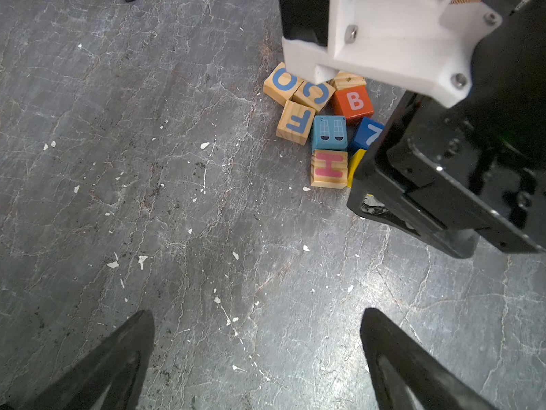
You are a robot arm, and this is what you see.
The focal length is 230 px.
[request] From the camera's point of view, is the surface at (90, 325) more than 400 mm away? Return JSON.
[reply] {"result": false}
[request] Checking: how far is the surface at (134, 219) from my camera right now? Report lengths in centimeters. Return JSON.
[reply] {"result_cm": 19.8}
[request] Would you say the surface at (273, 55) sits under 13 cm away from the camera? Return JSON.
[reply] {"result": false}
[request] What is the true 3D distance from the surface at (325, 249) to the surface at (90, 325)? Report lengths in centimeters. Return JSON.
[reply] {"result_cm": 20.3}
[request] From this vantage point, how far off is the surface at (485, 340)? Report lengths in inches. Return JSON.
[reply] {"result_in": 8.0}
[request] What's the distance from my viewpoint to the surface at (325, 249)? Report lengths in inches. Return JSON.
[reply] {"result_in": 8.2}
